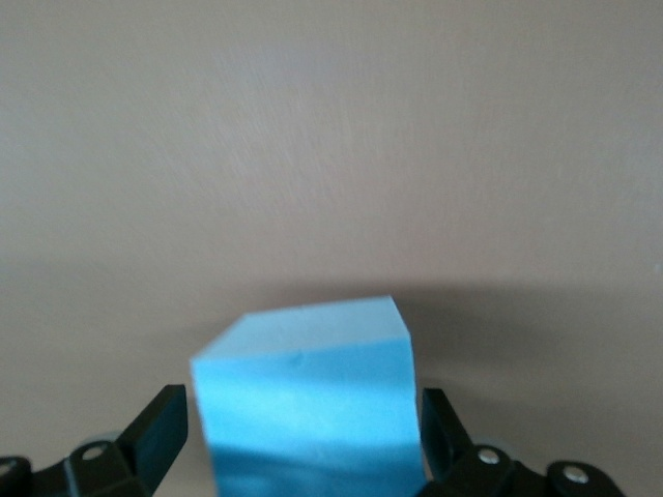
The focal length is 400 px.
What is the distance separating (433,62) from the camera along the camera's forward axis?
0.157 meters

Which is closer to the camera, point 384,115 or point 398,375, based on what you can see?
point 398,375

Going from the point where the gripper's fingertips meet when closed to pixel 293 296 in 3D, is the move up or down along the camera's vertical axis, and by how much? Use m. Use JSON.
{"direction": "up", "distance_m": 0.041}

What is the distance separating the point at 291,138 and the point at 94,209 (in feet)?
0.291

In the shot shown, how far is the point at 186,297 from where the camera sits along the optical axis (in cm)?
16.7

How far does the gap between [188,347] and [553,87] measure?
0.181 meters

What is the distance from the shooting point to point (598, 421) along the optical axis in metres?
0.161

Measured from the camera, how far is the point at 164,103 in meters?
0.164

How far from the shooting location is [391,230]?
161mm

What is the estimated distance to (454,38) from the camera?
0.512 ft

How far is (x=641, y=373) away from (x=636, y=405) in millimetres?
13

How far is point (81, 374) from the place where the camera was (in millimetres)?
172

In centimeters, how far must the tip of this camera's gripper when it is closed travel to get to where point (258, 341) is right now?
5.4

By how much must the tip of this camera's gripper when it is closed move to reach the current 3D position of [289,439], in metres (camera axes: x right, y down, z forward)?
(-0.001, -0.008, -0.056)

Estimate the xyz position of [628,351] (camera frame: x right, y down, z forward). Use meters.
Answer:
(0.118, 0.041, 0.159)

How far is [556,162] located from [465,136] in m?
0.037

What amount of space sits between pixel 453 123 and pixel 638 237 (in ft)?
0.281

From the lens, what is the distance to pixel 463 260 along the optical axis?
0.160 meters

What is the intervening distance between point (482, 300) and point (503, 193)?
0.044m

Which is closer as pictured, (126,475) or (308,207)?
(126,475)

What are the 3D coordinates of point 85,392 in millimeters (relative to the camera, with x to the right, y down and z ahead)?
(-108, 62, 172)

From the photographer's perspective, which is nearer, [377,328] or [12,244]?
[377,328]

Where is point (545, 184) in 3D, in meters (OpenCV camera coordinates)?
(0.083, -0.026, 0.157)

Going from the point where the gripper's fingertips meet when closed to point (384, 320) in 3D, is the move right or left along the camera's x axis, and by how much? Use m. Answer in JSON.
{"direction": "right", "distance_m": 0.027}

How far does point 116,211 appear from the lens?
0.167m
